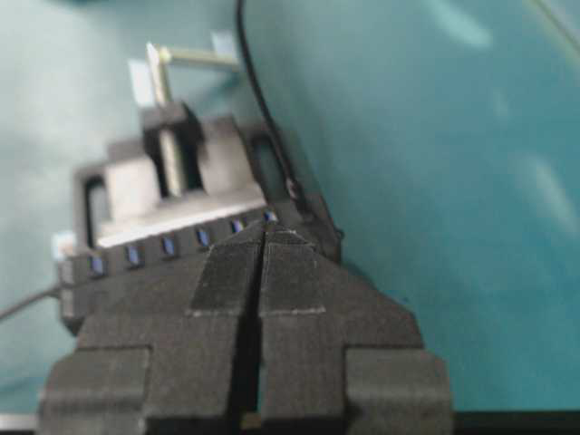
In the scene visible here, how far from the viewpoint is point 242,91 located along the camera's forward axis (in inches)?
19.50

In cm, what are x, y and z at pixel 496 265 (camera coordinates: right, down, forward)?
(13.7, 2.6, 38.5)

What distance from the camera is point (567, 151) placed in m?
0.433

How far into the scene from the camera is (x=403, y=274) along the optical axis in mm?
387

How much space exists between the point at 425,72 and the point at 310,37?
0.359 ft

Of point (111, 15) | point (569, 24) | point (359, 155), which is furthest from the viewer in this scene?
point (111, 15)

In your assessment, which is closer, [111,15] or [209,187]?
[209,187]

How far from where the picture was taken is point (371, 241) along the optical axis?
403mm

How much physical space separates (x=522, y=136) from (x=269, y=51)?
22.6 cm

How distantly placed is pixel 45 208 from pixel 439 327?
29.3 centimetres

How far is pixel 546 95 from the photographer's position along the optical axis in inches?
18.34

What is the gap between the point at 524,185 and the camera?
41.9 cm

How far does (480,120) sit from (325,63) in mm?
139

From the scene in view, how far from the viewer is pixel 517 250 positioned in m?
0.390

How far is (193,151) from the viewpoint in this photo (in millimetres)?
429

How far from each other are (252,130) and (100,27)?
21.3cm

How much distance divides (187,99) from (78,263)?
0.204 m

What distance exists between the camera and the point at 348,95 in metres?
0.484

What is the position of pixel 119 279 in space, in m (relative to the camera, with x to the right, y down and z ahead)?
(-0.095, 0.031, 0.333)

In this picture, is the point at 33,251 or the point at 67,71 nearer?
the point at 33,251

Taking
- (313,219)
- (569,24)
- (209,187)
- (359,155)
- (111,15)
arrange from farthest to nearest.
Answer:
(111,15) > (569,24) > (359,155) > (209,187) > (313,219)

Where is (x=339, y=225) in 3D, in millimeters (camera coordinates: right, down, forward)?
(37, 0, 412)

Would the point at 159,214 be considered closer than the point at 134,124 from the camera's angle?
Yes
